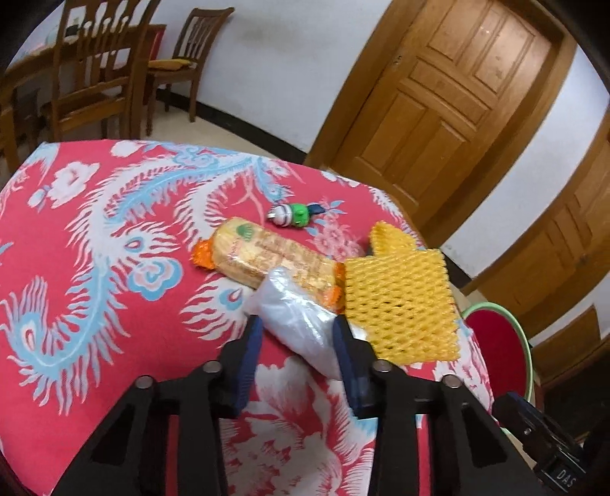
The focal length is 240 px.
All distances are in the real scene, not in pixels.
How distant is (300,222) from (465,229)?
134.6cm

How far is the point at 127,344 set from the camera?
0.101m

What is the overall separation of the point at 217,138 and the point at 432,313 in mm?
1597

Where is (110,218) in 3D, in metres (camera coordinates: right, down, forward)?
(-0.149, -0.034, 0.139)

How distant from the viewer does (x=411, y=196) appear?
139.2 centimetres

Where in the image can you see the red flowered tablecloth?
(95,237)

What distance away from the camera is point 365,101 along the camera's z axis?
1.191 meters

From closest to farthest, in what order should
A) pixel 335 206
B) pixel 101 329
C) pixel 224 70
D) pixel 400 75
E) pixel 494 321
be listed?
pixel 101 329 < pixel 335 206 < pixel 494 321 < pixel 400 75 < pixel 224 70

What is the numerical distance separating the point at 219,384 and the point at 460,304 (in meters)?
1.606

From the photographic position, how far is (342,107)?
1.060 meters

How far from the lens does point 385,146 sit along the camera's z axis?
1.311m

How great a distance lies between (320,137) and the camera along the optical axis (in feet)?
4.013

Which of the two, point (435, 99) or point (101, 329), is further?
point (435, 99)

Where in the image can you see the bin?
(500, 343)

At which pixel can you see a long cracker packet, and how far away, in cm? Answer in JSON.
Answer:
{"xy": [267, 256], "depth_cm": 15.2}

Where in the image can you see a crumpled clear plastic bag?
[294,313]

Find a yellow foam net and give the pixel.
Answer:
[400,305]

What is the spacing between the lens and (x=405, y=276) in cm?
15.4

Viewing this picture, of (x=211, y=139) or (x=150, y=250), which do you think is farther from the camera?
(x=211, y=139)

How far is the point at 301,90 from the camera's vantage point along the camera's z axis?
1.099 meters

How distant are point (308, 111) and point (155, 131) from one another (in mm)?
1000

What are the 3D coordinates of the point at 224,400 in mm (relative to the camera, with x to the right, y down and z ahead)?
(-25, 46, 66)
